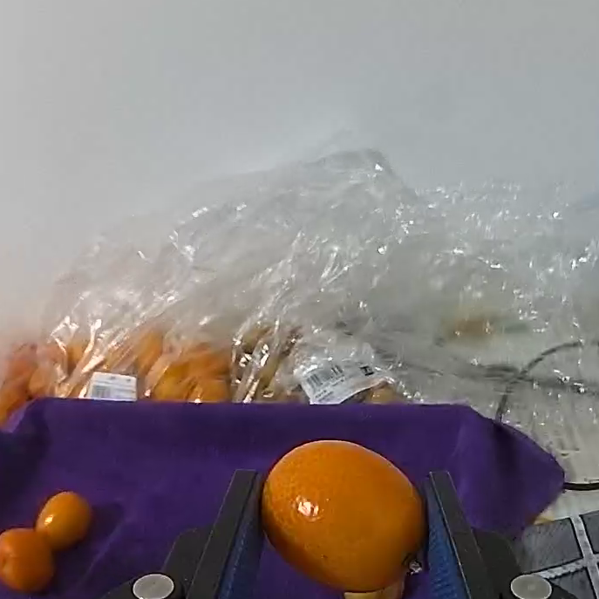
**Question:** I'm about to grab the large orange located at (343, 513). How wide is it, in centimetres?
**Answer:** Just about 3 cm.

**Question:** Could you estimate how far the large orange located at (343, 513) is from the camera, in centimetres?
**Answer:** 10 cm, roughly.

